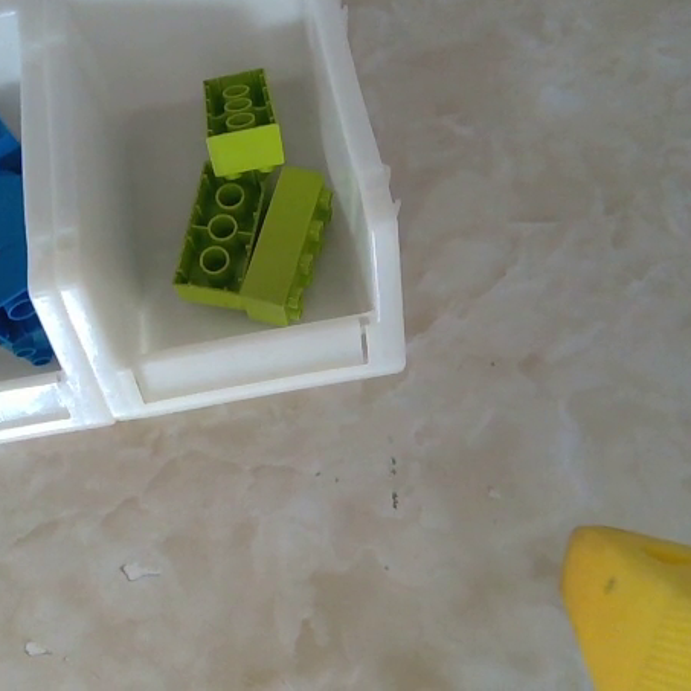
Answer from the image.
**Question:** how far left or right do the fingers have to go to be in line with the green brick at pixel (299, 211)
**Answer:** Approximately 15 millimetres right.

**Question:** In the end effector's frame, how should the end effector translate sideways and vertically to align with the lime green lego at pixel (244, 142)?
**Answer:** Shift 8 millimetres left and 34 millimetres up.

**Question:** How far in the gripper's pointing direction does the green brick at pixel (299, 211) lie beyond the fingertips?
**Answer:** Approximately 187 millimetres.

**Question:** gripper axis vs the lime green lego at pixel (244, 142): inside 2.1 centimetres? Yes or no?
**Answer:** no

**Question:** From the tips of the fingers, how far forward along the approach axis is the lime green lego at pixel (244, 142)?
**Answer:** 196 millimetres from the fingertips.

